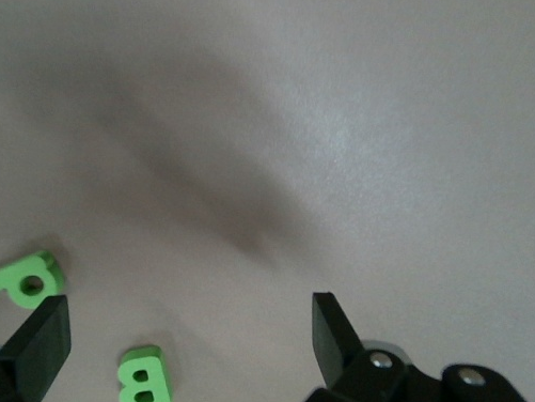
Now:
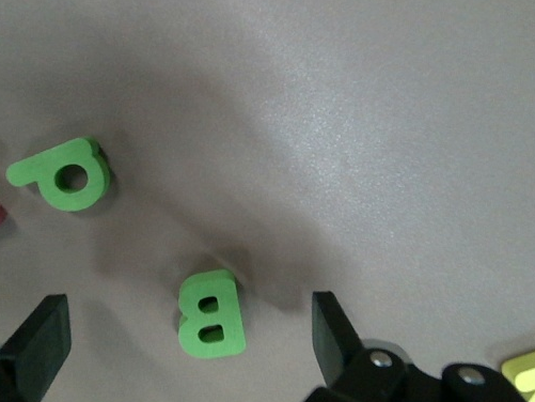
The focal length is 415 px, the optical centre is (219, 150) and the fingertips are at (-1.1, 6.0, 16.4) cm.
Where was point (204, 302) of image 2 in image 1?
[137, 373]
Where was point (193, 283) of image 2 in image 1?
[128, 360]
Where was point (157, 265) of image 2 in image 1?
[102, 343]
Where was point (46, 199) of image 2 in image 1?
[13, 300]
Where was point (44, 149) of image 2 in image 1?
[11, 260]
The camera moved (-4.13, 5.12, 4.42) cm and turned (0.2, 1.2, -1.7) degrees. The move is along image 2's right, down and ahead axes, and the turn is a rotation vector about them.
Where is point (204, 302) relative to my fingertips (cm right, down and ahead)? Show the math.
In image 1: (137, 373)
Lens distortion: small
With the camera's turn undone = (137, 373) rotated by (-0.2, -1.2, 1.7) degrees = (121, 373)
Shift in x = 121 − 204 = -83 px
Pixels from centre = 121 − 219 = -98 px
Depth = (focal length × move right − pixels from centre × move ahead) ÷ shift = (415 × (-4.13) − (-98) × 4.42) ÷ (-83) = (-1713.95 − (-433.16)) ÷ (-83) = -1280.79 ÷ (-83) = 15.4 cm
Right of the camera = (x − centre x) × depth ÷ focal length = (204 − 219) × 15.4 ÷ 415 = -0.6 cm
Down from the camera = (y − centre y) × depth ÷ focal length = (302 − 150) × 15.4 ÷ 415 = 5.6 cm
From the fingertips = (right, down, depth) − fingertips = (-0.6, 5.6, 15.4) − (-1.1, 6.0, 16.4) = (0.5, -0.4, -1.0) cm
Between the fingers? yes
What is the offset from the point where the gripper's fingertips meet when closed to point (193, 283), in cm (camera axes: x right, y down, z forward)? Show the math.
In image 1: (128, 360)
Lens distortion: small
With the camera's turn undone = (128, 360) rotated by (-0.2, -1.2, 1.7) degrees = (112, 360)
Shift in x = 112 − 193 = -81 px
Pixels from centre = 112 − 219 = -107 px
Depth = (focal length × move right − pixels from centre × move ahead) ÷ shift = (415 × (-4.13) − (-107) × 4.42) ÷ (-81) = (-1713.95 − (-472.94)) ÷ (-81) = -1241.01 ÷ (-81) = 15.3 cm
Right of the camera = (x − centre x) × depth ÷ focal length = (193 − 219) × 15.3 ÷ 415 = -1.0 cm
Down from the camera = (y − centre y) × depth ÷ focal length = (283 − 150) × 15.3 ÷ 415 = 4.9 cm
From the fingertips = (right, down, depth) − fingertips = (-1.0, 4.9, 15.3) − (-1.1, 6.0, 16.4) = (0.1, -1.1, -1.1) cm
Between the fingers? maybe
